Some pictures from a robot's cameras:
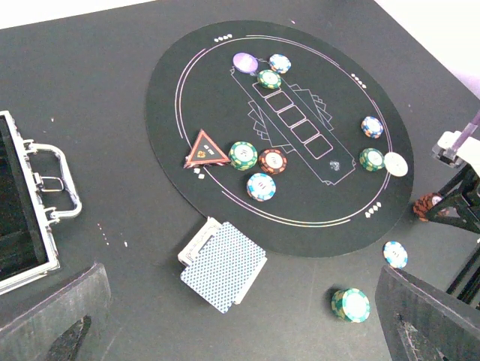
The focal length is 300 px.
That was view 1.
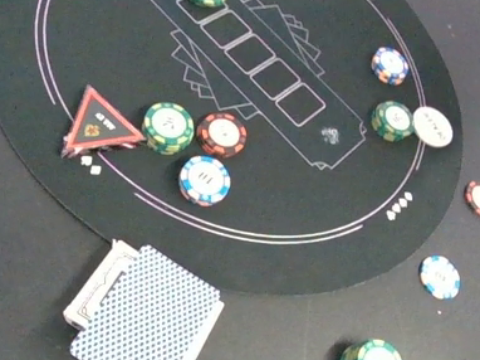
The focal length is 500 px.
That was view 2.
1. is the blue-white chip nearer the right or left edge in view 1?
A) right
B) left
A
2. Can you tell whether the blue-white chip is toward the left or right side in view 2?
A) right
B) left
A
